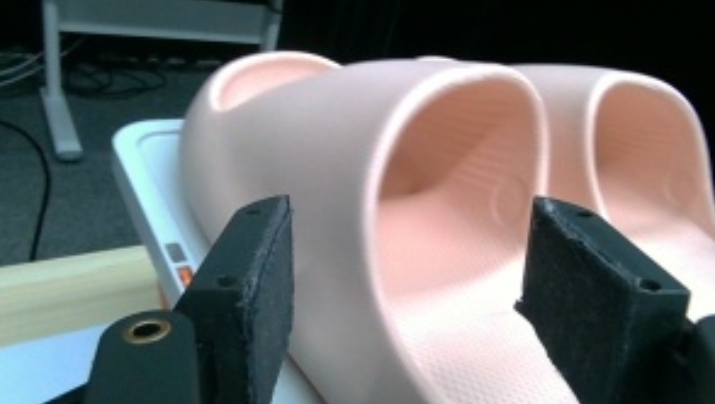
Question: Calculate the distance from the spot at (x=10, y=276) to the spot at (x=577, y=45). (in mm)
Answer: approx 1425 mm

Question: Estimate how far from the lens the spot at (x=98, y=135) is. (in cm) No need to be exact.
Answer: Estimated at 170 cm.

